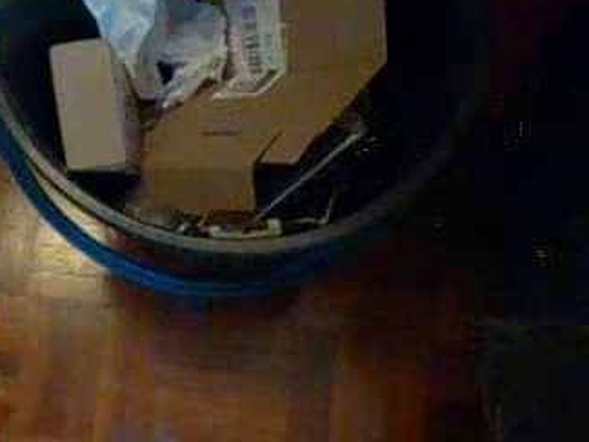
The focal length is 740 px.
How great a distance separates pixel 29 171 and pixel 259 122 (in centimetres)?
15.6

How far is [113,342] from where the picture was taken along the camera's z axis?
634 mm

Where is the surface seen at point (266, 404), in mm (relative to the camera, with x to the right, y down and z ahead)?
(-26, 163, 642)

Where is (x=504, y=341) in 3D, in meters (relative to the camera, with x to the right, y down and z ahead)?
(0.027, 0.016, 0.099)

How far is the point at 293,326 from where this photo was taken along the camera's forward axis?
0.66m

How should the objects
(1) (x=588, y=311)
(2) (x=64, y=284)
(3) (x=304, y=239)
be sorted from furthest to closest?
(2) (x=64, y=284) → (1) (x=588, y=311) → (3) (x=304, y=239)

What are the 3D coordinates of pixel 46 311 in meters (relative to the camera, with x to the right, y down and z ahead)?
(-0.222, 0.081, 0.631)

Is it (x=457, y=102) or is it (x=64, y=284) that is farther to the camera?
(x=64, y=284)

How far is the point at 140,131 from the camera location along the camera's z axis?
0.54 meters

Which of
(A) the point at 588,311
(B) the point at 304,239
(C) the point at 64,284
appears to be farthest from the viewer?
(C) the point at 64,284

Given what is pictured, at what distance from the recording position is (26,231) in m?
0.65

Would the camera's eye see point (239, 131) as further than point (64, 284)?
No

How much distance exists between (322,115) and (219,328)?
25.7 centimetres

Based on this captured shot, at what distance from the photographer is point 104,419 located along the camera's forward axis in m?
0.62

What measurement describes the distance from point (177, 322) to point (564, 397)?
1.909ft

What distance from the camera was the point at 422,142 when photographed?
18.55 inches

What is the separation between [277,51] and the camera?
543mm

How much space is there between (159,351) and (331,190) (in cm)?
23.6

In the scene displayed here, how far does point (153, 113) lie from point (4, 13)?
157 mm

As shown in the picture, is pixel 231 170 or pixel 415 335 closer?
pixel 231 170

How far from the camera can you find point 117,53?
20.00 inches

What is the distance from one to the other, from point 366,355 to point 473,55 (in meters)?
0.31

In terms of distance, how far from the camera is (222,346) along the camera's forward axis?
0.65 metres
